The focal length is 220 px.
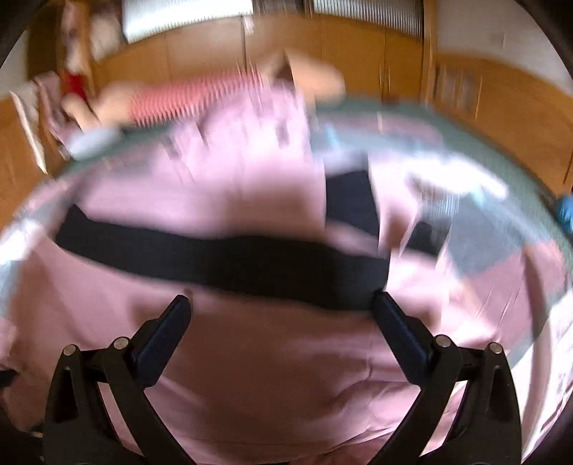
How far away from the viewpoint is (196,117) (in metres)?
0.33

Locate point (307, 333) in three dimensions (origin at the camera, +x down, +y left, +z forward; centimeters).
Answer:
(5.6, -1.3, 11.4)

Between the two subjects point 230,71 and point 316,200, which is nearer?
point 316,200

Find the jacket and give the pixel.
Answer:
(250,357)

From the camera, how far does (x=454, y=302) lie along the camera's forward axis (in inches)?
4.97

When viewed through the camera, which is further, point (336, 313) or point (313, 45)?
point (313, 45)

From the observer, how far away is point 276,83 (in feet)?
2.10

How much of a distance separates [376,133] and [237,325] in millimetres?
537

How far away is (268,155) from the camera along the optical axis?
28.5 centimetres

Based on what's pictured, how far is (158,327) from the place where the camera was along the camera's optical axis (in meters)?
0.08

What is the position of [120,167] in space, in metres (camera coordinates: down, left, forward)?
(-0.164, 0.405, 0.419)

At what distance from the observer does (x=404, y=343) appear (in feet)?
0.24

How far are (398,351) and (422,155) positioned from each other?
460 millimetres

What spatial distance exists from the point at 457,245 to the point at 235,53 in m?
1.14

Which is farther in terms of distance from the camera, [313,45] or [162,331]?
[313,45]

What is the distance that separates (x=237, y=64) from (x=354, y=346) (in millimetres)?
1163

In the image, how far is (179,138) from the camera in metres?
0.30

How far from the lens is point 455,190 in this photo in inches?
11.55
